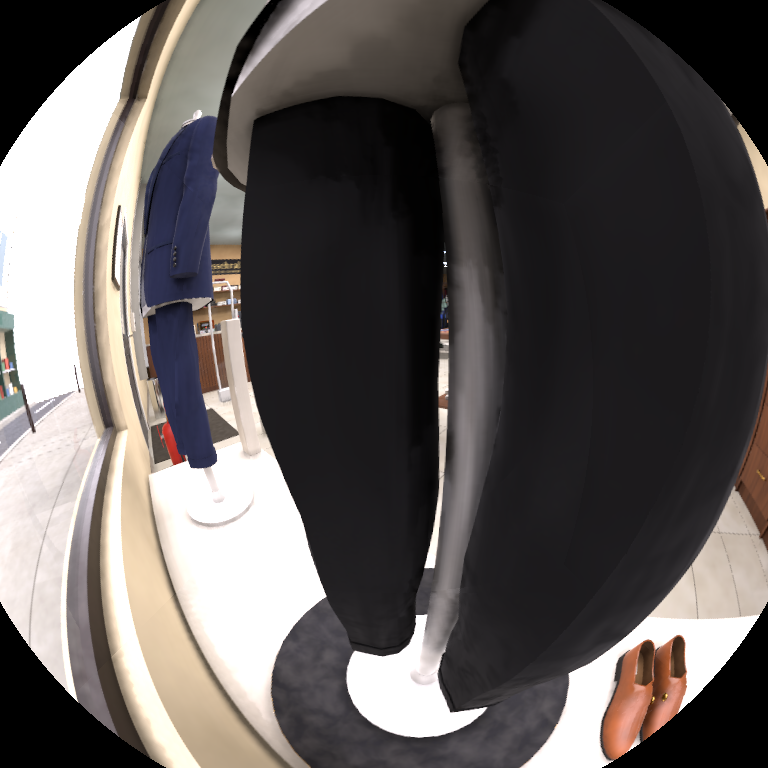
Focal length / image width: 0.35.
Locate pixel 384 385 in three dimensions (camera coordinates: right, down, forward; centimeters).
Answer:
(0.0, 0.1, 13.1)

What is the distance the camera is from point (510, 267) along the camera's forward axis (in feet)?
0.250

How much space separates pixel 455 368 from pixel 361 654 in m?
0.633

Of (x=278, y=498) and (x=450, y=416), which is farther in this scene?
(x=278, y=498)

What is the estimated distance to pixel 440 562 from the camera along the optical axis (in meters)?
0.180

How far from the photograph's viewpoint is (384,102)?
0.089 m

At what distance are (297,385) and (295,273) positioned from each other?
0.055 meters

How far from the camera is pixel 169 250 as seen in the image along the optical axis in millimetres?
531

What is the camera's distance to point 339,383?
127 mm

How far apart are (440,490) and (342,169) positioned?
4.690 feet

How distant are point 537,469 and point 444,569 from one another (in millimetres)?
162

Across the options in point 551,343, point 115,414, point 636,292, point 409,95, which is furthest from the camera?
point 115,414

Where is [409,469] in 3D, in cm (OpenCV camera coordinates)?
(1.5, 5.1, 15.2)

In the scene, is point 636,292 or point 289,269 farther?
point 289,269

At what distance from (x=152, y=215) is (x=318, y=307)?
0.969m

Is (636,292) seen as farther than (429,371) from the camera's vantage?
No

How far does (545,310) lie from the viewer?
0.200ft

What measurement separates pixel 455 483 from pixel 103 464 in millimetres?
1095

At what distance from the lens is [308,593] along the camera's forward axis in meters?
0.561

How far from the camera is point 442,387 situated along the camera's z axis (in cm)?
322.0

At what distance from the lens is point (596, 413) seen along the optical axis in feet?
0.170

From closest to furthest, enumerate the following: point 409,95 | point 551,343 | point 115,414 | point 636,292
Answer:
point 636,292 < point 551,343 < point 409,95 < point 115,414

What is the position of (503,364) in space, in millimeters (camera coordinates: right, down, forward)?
(62, -10, 129)
